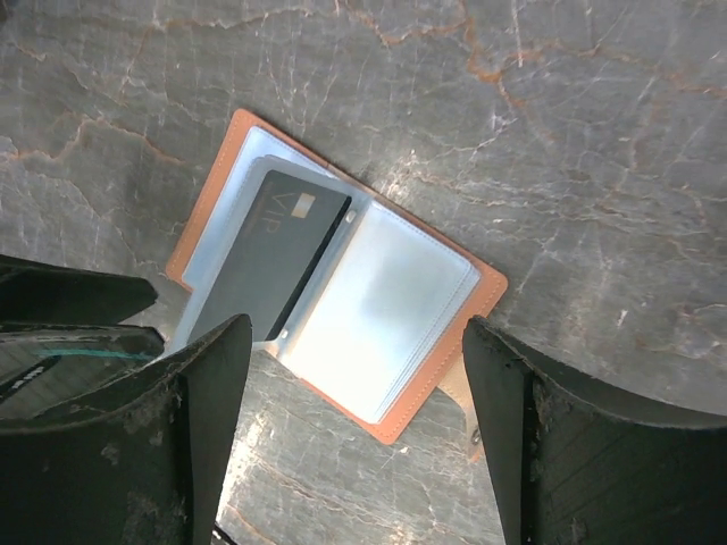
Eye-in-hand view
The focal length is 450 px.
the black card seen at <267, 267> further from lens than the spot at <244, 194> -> Yes
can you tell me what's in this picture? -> an open tan card holder with clear plastic sleeves, one holding a dark vip card, lies on a grey marbled surface with black gripper parts at the edges.
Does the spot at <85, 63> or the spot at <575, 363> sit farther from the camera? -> The spot at <85, 63>
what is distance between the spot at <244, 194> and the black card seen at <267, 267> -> About 0.039 m
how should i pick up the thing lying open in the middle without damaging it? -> close it gently, then grip the outer cover
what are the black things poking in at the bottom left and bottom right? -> they look like the gripper's fingers.
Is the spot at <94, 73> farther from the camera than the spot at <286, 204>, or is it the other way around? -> The spot at <94, 73>
